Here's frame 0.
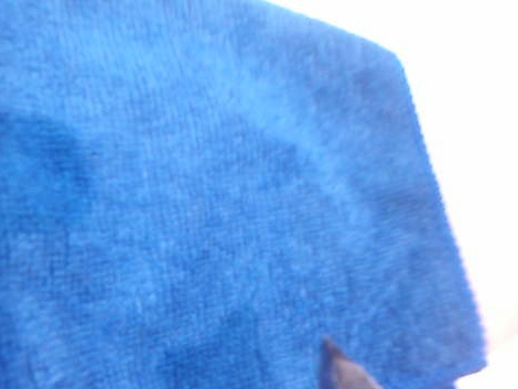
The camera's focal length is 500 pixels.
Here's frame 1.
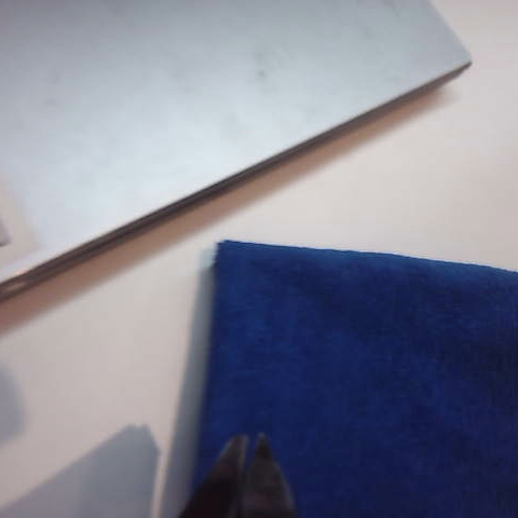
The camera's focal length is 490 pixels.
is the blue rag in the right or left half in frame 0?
Left.

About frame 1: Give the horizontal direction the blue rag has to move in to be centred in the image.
Left.

